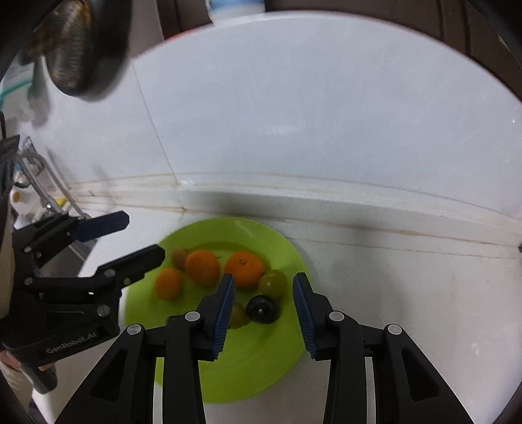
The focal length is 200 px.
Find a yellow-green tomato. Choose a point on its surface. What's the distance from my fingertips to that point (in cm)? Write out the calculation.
Where the fingertips would meet: at (265, 279), depth ~ 12.9 cm
Yellow-green tomato: at (272, 283), depth ~ 18.0 cm
Ahead = object depth - fingertip depth = 18.0 - 12.9 = 5.1 cm
Right of the fingertips ~ 0.7 cm
Down from the fingertips ~ 1.8 cm
Total distance = sqrt(ahead**2 + right**2 + down**2) = sqrt(5.1**2 + 0.7**2 + 1.8**2) = 5.5 cm
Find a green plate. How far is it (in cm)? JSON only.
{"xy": [258, 354], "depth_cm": 15.8}
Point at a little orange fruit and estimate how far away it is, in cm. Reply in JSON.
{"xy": [202, 265], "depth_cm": 19.8}
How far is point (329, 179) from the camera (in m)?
0.223
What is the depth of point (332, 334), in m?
0.070
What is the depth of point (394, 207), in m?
0.209
